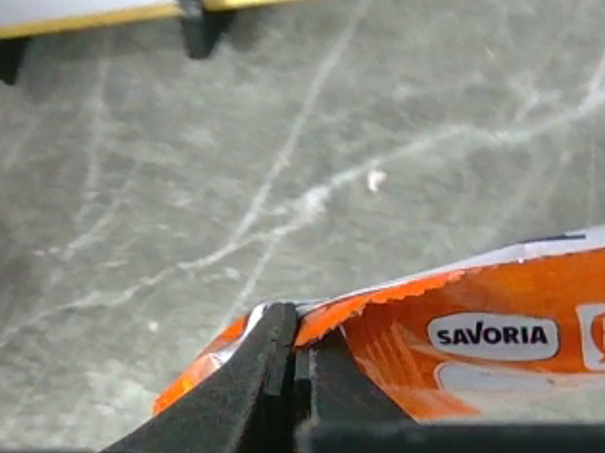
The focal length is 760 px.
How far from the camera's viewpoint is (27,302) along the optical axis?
44.0 centimetres

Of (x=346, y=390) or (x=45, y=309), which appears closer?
(x=346, y=390)

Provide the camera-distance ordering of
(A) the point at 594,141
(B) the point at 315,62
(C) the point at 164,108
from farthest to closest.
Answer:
(C) the point at 164,108 → (B) the point at 315,62 → (A) the point at 594,141

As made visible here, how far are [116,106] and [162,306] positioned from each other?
0.12 metres

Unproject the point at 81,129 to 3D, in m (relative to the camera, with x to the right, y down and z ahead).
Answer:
(-0.126, -0.056, 0.438)

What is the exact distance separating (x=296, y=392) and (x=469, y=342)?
0.06 m

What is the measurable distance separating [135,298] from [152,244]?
0.099 ft

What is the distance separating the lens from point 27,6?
1.385 ft

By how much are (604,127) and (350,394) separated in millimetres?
248

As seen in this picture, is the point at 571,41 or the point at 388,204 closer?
the point at 571,41

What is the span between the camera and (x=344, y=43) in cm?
36.7

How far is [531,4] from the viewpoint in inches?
12.83

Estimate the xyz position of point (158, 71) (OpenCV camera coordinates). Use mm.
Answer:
(-79, -85, 418)

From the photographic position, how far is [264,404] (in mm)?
94

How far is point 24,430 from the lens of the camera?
16.85 inches

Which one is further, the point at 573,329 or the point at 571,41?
the point at 571,41

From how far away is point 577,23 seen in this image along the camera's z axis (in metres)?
0.32

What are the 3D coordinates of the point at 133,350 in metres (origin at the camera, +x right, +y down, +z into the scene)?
(-0.089, 0.065, 0.400)

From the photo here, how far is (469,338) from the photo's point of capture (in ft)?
0.50

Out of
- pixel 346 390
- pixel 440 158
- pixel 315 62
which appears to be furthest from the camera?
pixel 315 62

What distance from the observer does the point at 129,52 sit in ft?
1.41

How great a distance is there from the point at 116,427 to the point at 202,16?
215 mm

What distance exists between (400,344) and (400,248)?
0.19 m
